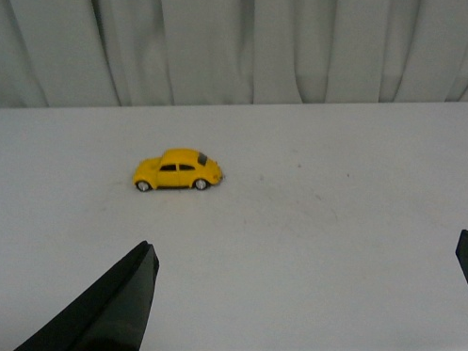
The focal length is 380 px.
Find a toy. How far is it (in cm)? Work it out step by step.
Position in the image: (183, 168)
Opposite edges: (135, 171), (219, 168)
Span in pixels = sqrt((219 - 135)^2 + (171 - 168)^2) = 84 px
Actual span: about 10.8 cm
Depth = focal length * actual span / span in pixels = 380 * 10.8 / 84 = 48.9 cm
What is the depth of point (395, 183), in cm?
52.1
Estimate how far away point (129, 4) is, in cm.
59.4
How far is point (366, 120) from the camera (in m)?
0.69
